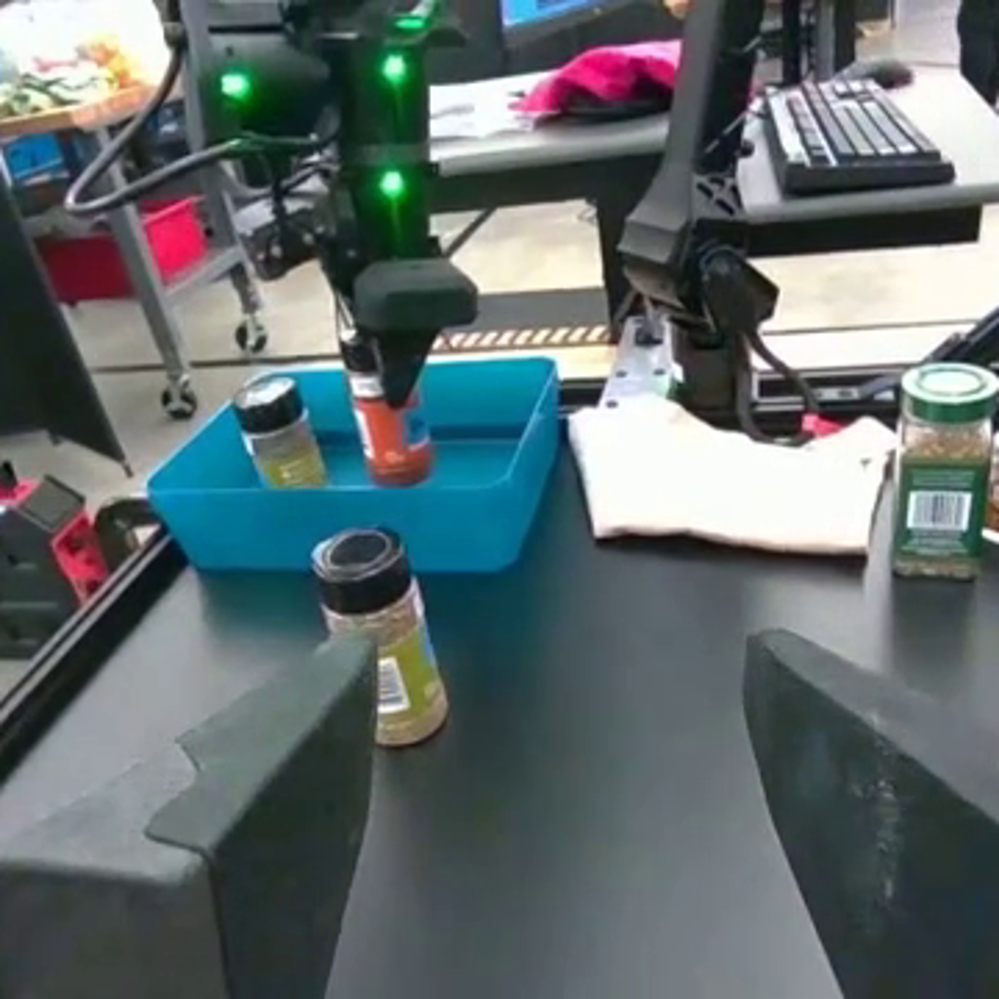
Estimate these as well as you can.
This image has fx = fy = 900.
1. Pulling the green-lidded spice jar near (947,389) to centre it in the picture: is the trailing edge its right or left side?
Right.
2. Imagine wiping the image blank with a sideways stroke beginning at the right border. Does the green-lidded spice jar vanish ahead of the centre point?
Yes.
